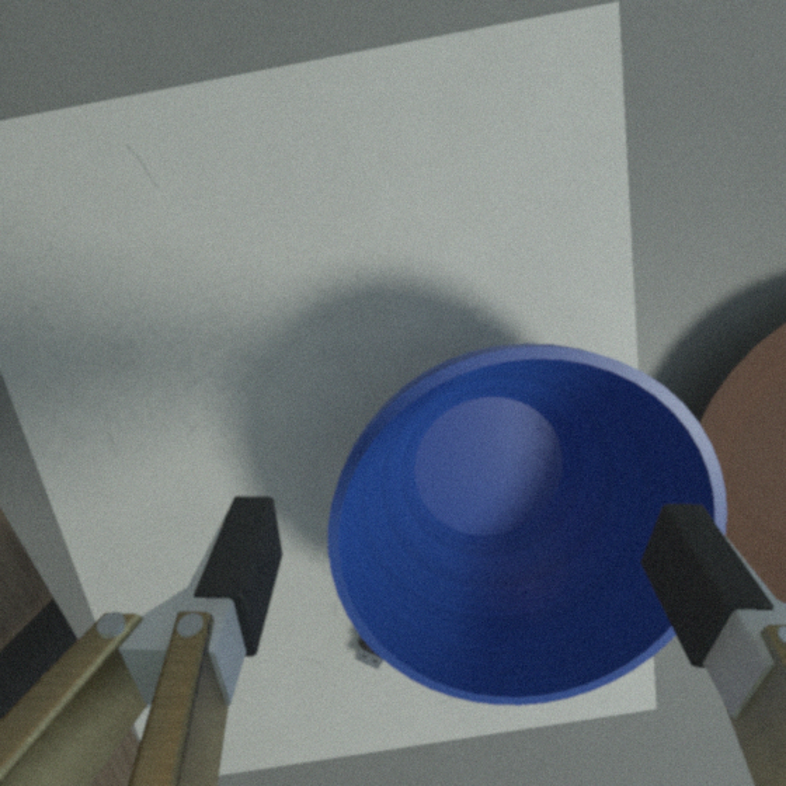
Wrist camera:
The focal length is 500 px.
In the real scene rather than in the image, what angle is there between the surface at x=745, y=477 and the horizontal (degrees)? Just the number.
0
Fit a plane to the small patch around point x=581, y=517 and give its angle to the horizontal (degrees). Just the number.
53
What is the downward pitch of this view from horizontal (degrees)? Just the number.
76
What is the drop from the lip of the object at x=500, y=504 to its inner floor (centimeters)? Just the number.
6.6
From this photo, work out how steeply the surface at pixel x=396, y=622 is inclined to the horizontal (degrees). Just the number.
79
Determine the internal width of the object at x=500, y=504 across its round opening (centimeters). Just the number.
13.1
